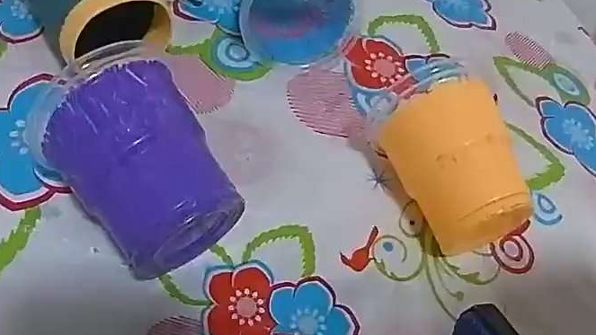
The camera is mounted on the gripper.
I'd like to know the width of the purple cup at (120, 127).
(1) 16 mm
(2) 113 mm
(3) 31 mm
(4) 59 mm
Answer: (4) 59 mm
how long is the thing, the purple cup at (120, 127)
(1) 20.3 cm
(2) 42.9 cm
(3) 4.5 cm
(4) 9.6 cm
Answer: (4) 9.6 cm
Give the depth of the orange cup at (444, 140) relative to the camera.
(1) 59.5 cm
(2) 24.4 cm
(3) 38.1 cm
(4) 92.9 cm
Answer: (2) 24.4 cm
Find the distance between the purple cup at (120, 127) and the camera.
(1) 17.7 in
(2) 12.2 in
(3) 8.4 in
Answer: (3) 8.4 in
